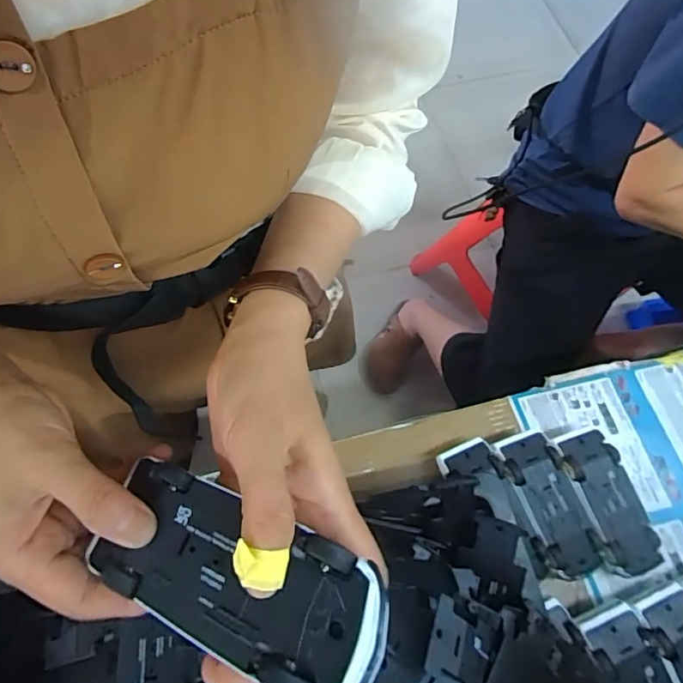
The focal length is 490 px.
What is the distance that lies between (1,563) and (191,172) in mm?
179

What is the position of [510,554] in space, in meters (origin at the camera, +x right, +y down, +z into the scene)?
(0.123, 0.159, 0.437)

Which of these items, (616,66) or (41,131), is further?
(616,66)

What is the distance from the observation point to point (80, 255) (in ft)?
0.575

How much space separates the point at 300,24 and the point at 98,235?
11.1 centimetres

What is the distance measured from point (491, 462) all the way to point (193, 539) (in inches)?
14.77

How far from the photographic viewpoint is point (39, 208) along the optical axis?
153 mm

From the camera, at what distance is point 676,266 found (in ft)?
3.229

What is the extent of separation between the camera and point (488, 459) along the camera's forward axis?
0.526 metres

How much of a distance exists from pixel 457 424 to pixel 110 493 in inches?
16.65

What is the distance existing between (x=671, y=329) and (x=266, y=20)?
1241 mm

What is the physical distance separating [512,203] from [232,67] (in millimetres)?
807

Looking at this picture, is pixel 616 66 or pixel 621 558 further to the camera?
pixel 616 66

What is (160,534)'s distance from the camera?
0.695ft

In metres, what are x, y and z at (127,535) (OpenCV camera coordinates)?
(-0.092, 0.079, 0.207)

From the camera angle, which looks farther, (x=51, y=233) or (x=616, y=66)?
(x=616, y=66)

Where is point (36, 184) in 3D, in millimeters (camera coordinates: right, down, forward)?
(-106, -55, 148)

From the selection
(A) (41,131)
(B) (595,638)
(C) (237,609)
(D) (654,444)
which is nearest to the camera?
(A) (41,131)

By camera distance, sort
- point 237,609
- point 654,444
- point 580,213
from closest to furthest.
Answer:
point 237,609, point 654,444, point 580,213

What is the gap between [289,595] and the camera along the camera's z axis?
0.639 feet

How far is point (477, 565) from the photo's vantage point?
0.439m

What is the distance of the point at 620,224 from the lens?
0.815 m

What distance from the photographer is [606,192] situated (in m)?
0.796
